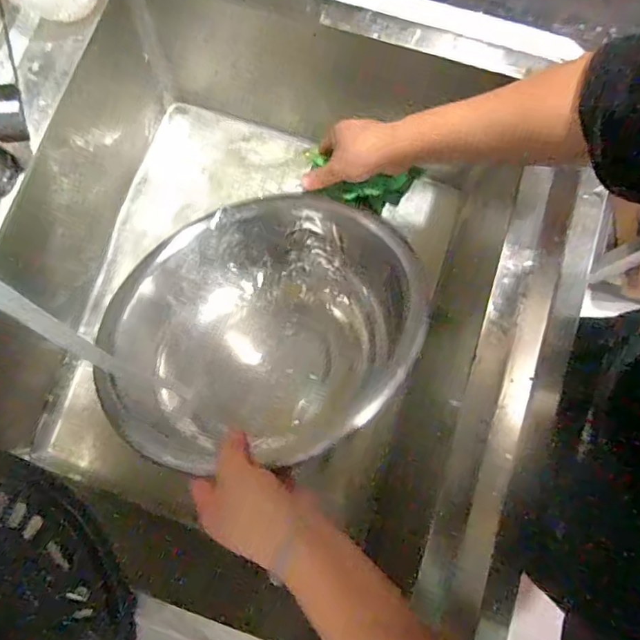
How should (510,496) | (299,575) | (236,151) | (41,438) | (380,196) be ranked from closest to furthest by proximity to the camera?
(299,575)
(510,496)
(380,196)
(41,438)
(236,151)

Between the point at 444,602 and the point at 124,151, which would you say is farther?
the point at 124,151

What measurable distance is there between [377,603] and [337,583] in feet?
0.079

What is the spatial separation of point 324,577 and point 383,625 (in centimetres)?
3.9

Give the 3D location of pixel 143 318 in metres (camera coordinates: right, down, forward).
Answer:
(-0.178, -0.002, 0.479)

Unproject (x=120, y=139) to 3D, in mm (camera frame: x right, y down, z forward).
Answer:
(-244, -220, 573)

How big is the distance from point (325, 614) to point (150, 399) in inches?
9.77

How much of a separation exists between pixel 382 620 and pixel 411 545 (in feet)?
0.158

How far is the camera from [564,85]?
0.331 m

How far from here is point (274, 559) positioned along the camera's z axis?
0.944 feet

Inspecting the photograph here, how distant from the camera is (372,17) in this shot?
44.2 cm

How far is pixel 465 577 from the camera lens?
30.3 centimetres

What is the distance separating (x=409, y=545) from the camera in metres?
0.309

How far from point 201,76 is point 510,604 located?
59.2 cm

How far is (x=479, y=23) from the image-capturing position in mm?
449

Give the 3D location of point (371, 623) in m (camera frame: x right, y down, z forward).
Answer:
(0.028, 0.167, 0.274)

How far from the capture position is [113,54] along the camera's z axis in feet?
1.647

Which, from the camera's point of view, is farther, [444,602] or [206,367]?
[206,367]

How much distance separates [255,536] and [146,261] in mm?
306

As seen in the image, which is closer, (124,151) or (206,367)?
(206,367)

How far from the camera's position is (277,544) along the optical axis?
29.0 centimetres

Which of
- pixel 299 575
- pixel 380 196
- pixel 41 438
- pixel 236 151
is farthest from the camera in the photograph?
pixel 236 151

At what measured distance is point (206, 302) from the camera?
501 millimetres
